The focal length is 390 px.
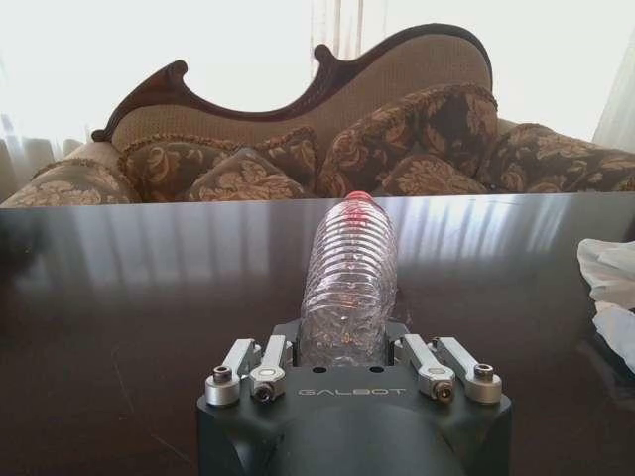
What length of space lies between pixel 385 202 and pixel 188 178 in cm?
102.8

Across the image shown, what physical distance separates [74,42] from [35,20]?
164 mm

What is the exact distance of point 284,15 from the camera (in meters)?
2.00

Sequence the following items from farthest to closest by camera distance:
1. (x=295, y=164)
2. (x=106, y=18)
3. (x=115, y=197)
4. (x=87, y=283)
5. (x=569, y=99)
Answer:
1. (x=569, y=99)
2. (x=106, y=18)
3. (x=295, y=164)
4. (x=115, y=197)
5. (x=87, y=283)

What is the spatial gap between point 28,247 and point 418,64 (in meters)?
1.60

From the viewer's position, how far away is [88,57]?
1.87 m

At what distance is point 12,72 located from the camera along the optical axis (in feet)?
6.06

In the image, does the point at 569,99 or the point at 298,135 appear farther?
the point at 569,99

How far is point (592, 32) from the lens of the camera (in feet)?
8.02

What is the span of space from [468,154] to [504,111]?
124.7 cm

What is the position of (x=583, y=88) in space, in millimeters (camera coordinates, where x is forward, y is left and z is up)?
(2606, -1763, 1035)

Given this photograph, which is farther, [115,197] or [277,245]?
[115,197]

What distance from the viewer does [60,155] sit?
203.1 cm

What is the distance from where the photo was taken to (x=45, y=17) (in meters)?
1.77

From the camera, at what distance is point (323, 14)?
2.04 meters

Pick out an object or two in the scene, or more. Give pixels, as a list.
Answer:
- clear plastic bottle [349,283]

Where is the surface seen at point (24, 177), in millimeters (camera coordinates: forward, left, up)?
(2052, 1570, 350)

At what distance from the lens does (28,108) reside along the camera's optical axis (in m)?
1.93
